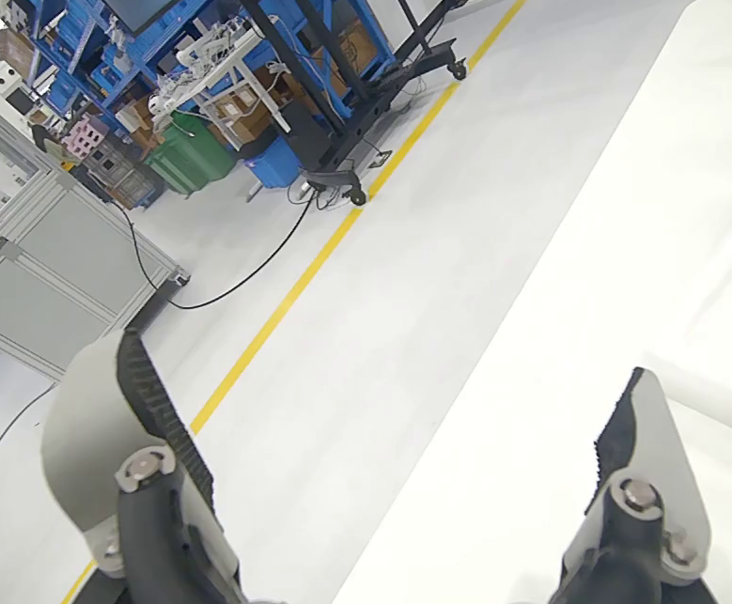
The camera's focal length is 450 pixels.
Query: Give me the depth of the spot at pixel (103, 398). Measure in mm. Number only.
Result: 87
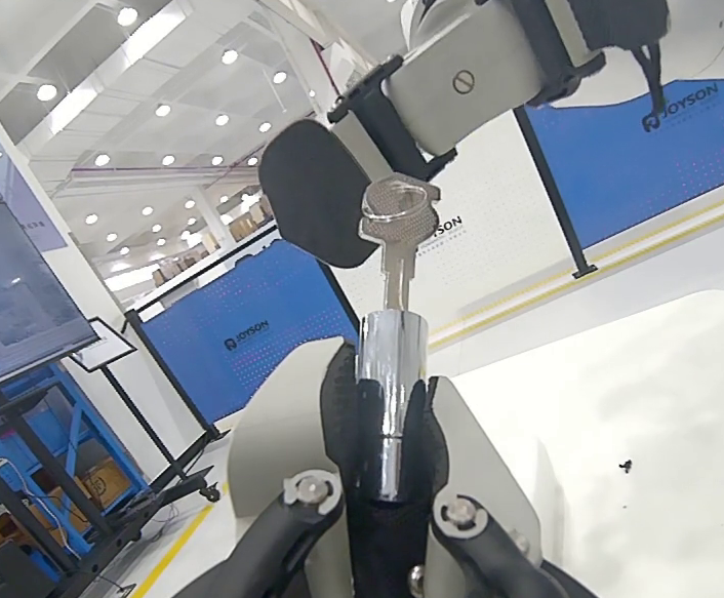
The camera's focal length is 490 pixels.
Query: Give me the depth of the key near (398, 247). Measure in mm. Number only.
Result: 155
